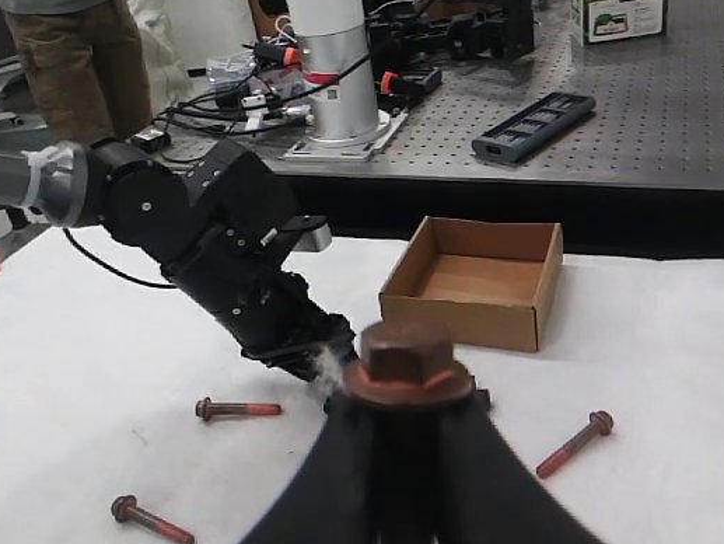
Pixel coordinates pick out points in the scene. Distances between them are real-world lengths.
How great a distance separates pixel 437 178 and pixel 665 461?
41.5 cm

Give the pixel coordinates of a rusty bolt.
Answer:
(406, 362)

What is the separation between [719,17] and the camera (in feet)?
3.953

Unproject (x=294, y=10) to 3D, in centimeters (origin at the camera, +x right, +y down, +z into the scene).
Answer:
(-8.3, -32.1, 84.3)

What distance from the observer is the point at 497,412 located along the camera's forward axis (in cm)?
58.6

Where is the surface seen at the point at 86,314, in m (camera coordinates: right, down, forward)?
(-0.297, 0.045, 0.774)

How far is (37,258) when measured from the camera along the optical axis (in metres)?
0.885

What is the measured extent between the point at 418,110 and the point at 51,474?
2.162ft

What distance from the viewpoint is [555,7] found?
1.346 metres

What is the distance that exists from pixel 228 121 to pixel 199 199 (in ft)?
1.847

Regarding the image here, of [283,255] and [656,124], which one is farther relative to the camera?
[656,124]

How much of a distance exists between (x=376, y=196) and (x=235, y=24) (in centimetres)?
303.3

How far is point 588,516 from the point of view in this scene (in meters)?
0.498

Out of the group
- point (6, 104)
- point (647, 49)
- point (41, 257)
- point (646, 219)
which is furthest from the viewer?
point (6, 104)

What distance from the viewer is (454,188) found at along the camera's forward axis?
32.55 inches

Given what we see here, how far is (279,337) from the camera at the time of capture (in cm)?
55.8

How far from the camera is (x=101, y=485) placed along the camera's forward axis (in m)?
0.575

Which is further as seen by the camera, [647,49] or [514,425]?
[647,49]
